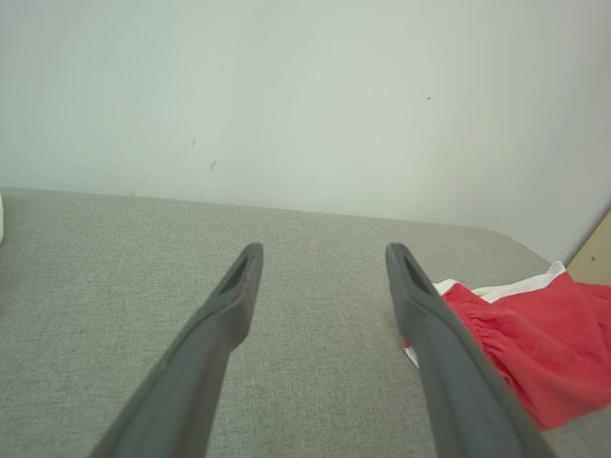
(1) The surface at <331, 93> is how far from the garment at <557, 337>?
Solution: About 0.449m apart.
(2) Order the surface at <331, 93> and the garment at <557, 337> by distance to the camera: which is closest?
Solution: The garment at <557, 337> is closer.
(3) Estimate the camera's range to the surface at <465, 260>.
Solution: Approximately 0.424m.
(4) please estimate depth for the surface at <318, 416>
Solution: Around 0.188m.
(5) What's the distance from my viewpoint to the surface at <267, 395>?
Solution: The depth is 0.191m.
(6) From the camera, how far is the surface at <441, 152>?
Solution: I'd say 0.625m.
(7) The surface at <380, 20> further away than the surface at <62, 324>?
Solution: Yes.
